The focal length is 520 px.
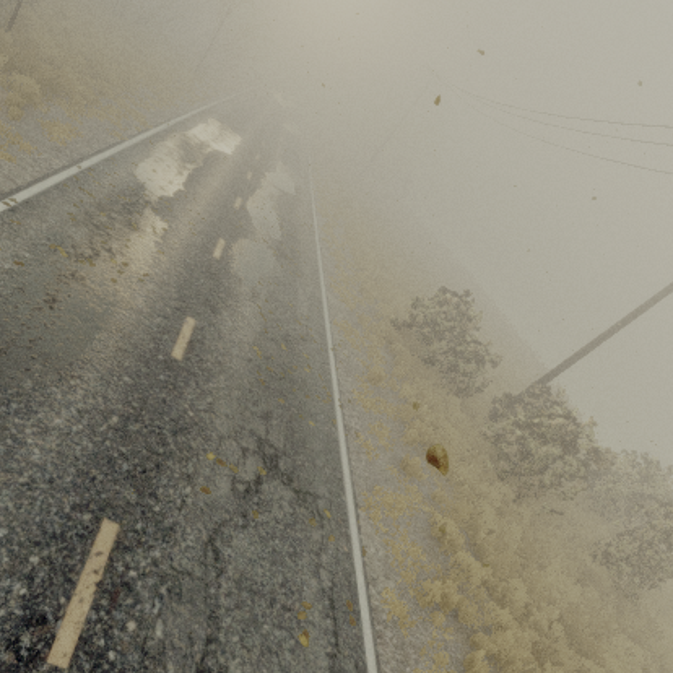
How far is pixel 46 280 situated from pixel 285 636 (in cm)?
618

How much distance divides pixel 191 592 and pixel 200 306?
6141 mm

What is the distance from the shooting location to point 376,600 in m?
7.52

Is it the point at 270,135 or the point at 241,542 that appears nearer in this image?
the point at 241,542

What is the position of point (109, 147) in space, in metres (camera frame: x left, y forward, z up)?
(6.36, 14.70, 5.30)

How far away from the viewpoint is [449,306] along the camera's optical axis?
1801 centimetres

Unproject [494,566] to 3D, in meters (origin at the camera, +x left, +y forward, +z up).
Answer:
(-3.14, 10.22, -4.57)

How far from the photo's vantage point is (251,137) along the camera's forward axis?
99.5 ft

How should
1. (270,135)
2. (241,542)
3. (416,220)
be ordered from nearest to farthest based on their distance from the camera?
(241,542)
(270,135)
(416,220)

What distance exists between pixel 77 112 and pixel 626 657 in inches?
774

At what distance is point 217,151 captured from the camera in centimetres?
2197

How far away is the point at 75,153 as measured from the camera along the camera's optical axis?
13.0 m

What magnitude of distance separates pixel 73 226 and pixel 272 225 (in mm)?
9476

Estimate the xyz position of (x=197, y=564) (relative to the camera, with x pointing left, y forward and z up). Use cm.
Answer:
(156, 575, -256)

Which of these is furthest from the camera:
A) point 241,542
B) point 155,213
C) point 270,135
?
point 270,135

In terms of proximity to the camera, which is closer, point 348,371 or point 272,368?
point 272,368

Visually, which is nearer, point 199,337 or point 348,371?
point 199,337

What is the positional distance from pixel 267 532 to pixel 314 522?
3.32ft

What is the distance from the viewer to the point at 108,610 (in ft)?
15.6

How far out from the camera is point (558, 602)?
36.4ft

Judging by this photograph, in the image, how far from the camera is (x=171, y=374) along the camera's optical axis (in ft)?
26.6

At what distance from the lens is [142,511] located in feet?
19.1
